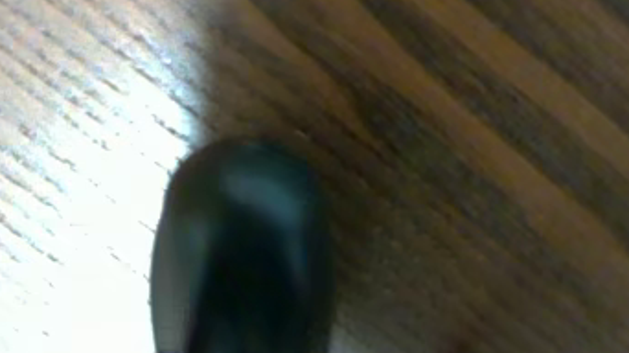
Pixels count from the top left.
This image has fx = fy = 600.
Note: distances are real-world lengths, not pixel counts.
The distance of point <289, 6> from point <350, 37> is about 0.3 in.
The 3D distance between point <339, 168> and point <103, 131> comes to 1.3 in.
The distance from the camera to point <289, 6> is 3.1 in.
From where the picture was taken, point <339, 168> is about 3.3 in away.
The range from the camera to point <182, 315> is 3.2 in.
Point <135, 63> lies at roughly 3.2 in from the camera.
